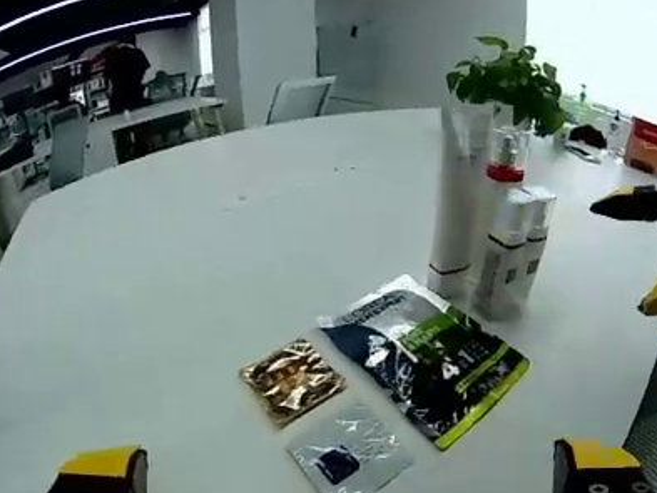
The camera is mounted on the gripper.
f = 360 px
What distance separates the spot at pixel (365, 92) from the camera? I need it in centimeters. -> Approximately 327.9 centimeters.
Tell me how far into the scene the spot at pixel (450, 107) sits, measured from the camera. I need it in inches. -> Approximately 9.8 inches.
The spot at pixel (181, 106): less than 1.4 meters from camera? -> No.
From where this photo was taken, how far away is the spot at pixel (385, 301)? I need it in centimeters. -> Approximately 33.5 centimeters.
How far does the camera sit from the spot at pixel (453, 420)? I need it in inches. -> Approximately 8.6 inches.
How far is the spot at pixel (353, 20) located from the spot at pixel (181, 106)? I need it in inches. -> Approximately 74.2 inches.
